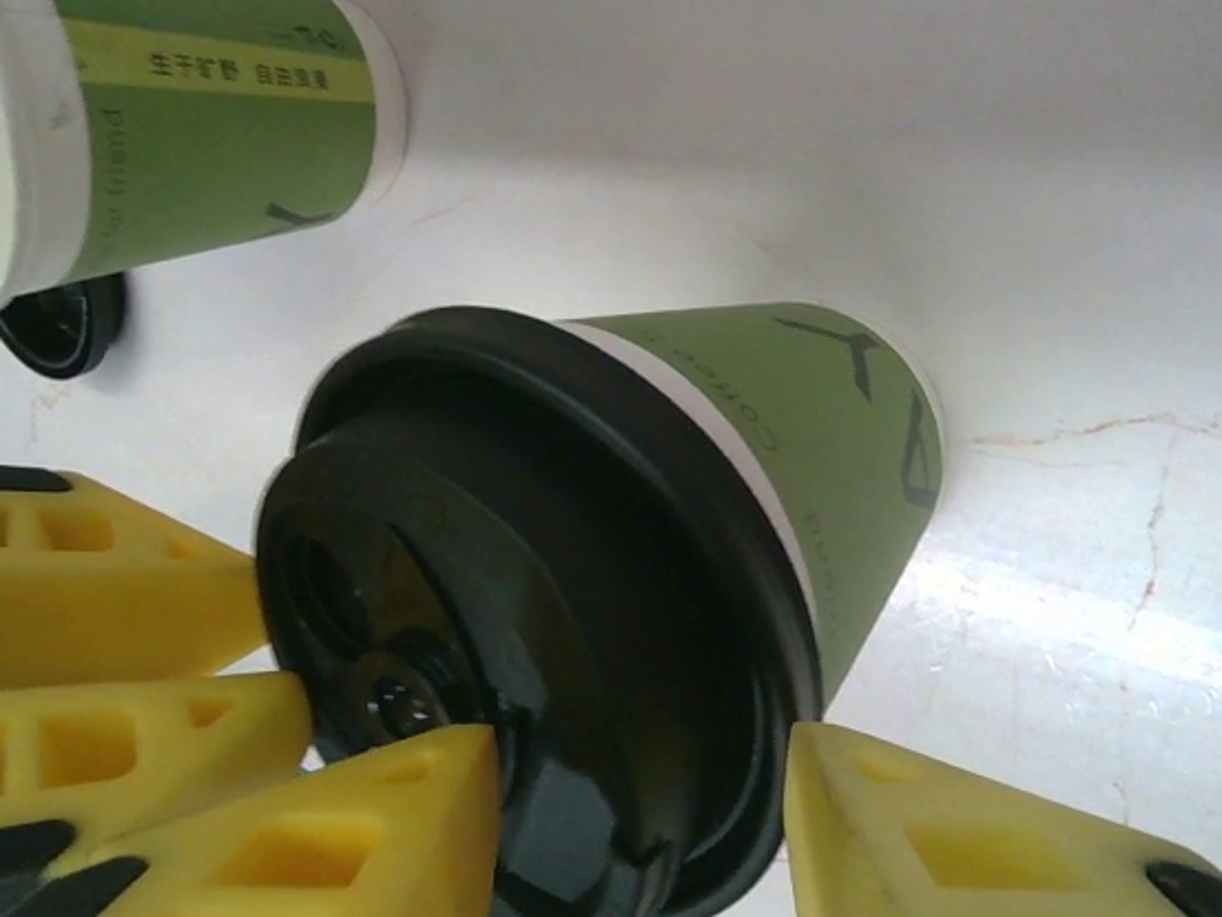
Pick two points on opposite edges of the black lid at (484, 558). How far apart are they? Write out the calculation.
Actual size ≈ 8.0 cm
Edges: (324, 382), (765, 869)
Size in pixels = √((765 - 324)² + (869 - 382)²) = 657 px
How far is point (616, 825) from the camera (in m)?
0.088
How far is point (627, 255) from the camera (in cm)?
21.9
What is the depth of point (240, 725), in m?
0.111
